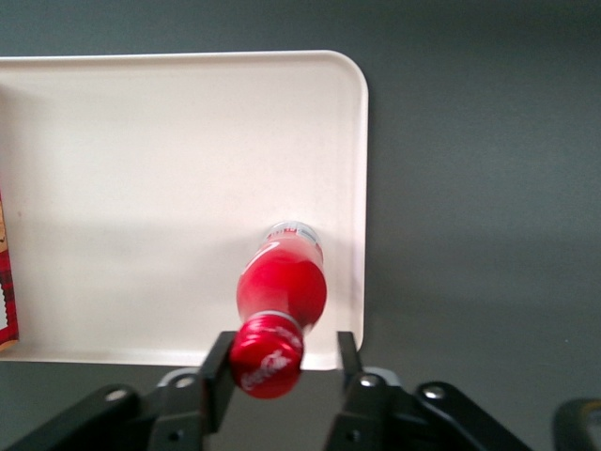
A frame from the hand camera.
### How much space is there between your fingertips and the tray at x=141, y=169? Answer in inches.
8.9 in

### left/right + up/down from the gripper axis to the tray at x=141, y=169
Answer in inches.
left 5.2 in, then up 3.2 in

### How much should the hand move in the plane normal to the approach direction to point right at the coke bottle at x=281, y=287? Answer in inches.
left 0.1 in, then up 0.9 in

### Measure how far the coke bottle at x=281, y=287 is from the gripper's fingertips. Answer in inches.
1.2 in

